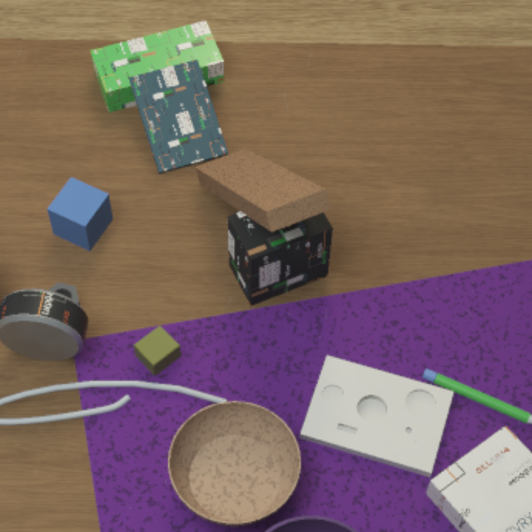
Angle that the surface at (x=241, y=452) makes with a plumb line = 90°
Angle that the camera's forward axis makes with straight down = 33°
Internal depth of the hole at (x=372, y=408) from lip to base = 0.3 inches
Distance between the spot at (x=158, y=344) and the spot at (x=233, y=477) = 5.9 inches
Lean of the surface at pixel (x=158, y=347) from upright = 89°
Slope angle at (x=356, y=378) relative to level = 0°
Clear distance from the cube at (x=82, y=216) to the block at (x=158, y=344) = 5.1 inches
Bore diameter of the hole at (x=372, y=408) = 1.1 inches
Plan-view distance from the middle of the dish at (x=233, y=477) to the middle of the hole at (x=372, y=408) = 5.7 inches
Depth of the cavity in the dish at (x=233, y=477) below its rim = 1.4 inches
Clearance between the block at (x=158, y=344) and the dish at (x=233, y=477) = 2.8 inches
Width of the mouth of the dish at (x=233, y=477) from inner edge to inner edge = 4.6 inches
